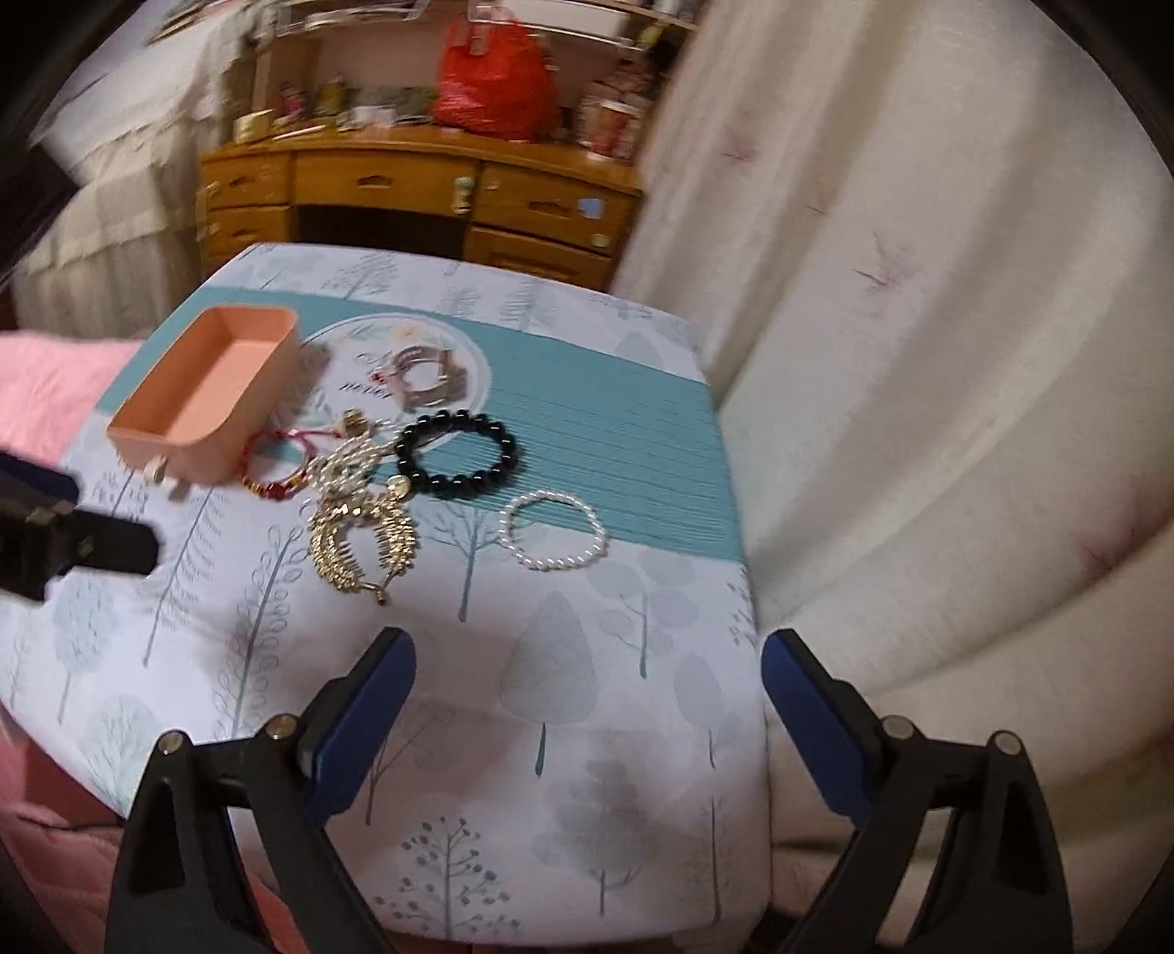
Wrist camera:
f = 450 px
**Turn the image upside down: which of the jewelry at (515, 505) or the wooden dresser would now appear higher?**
The jewelry

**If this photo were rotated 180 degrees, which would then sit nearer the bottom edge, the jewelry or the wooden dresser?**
The wooden dresser

